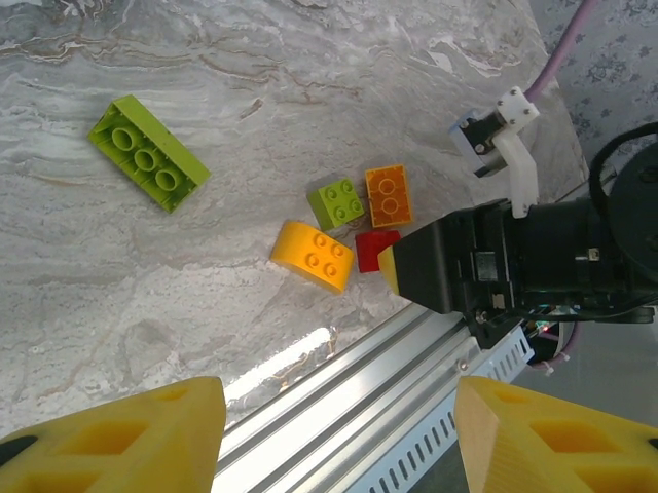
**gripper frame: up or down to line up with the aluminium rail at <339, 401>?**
Down

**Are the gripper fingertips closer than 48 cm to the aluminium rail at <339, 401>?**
Yes

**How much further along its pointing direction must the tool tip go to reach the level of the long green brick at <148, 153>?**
~16.2 cm

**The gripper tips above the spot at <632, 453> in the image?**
Yes

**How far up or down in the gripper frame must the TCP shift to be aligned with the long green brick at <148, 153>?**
2.1 cm up

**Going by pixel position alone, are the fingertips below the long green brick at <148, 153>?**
Yes

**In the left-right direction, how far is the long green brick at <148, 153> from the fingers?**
11.0 cm left

